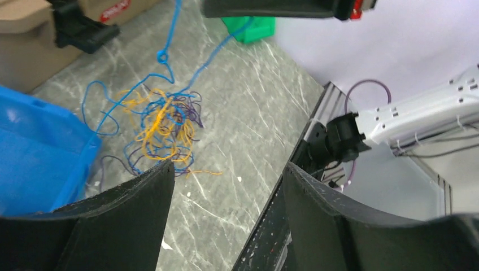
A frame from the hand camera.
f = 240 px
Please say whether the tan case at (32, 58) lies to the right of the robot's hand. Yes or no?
no
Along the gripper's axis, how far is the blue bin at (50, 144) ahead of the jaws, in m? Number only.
0.132
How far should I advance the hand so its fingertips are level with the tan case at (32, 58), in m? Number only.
0.203
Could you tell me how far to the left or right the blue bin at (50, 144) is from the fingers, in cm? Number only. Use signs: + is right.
-27.2
